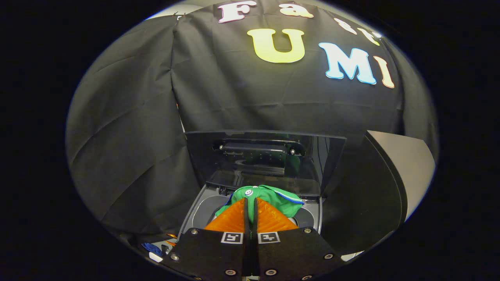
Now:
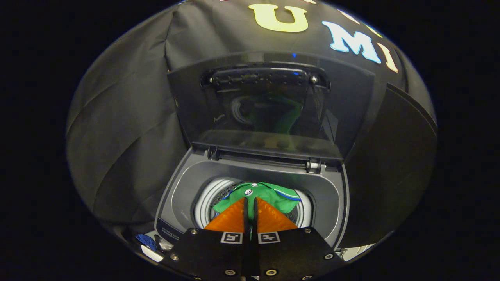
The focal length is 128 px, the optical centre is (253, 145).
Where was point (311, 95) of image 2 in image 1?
[290, 160]
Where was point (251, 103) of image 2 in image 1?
[249, 163]
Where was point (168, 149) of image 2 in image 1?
[180, 176]
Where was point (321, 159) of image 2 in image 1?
[302, 196]
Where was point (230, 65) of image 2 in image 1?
[233, 138]
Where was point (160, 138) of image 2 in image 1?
[172, 167]
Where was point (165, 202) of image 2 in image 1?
[187, 224]
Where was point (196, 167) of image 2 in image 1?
[210, 199]
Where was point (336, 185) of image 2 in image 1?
[313, 213]
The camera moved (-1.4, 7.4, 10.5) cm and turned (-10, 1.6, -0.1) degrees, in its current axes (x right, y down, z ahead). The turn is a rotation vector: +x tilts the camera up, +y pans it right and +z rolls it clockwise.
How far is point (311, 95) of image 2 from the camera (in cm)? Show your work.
Match in image 1: (290, 160)
Lens distortion: too large to triangulate
Depth by eye: about 16.1 cm
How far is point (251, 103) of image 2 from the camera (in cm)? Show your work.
Match in image 1: (249, 163)
Lens distortion: too large to triangulate
Depth by eye: about 19.3 cm
